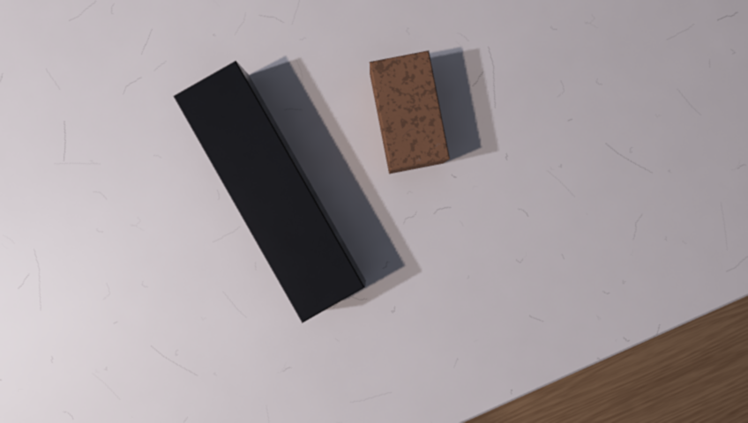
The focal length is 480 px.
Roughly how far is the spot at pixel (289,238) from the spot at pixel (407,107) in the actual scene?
Approximately 10cm
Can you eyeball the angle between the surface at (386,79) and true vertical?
Approximately 90°
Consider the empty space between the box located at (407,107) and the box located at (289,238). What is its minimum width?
Approximately 4cm
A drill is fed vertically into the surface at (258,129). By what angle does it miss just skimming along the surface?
Approximately 90°
